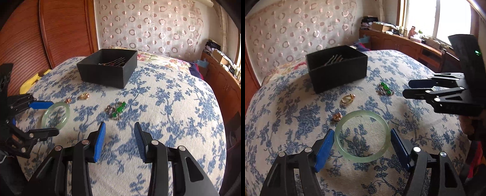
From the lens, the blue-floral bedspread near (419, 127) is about 146 millimeters away.
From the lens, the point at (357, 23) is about 1742 millimeters away.
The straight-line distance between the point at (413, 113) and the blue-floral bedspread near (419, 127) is 30 millimeters.
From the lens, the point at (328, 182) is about 81 millimeters away.
